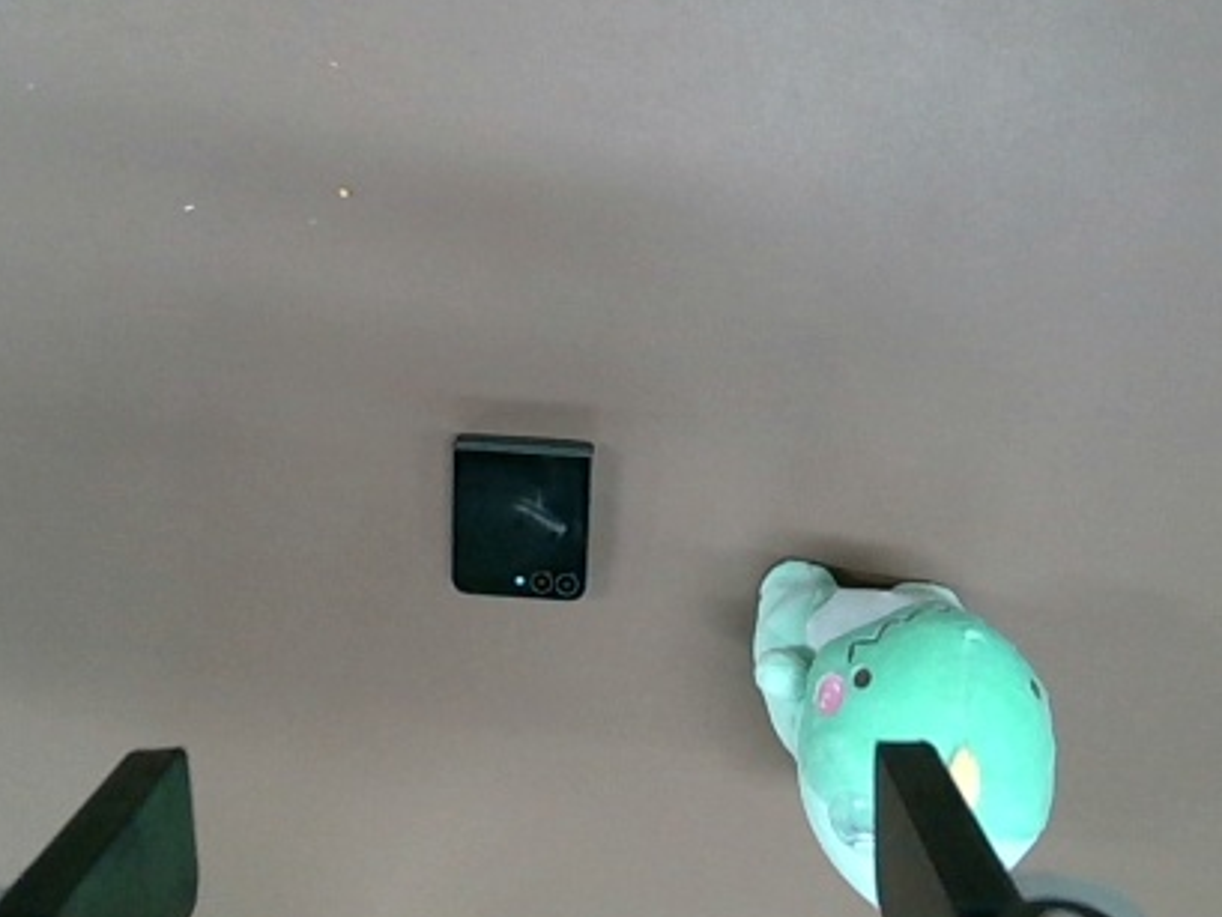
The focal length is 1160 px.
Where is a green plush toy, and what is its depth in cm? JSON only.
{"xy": [858, 667], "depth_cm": 46.1}
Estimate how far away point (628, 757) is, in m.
0.634
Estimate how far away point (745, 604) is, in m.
0.613
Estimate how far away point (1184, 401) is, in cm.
57.9
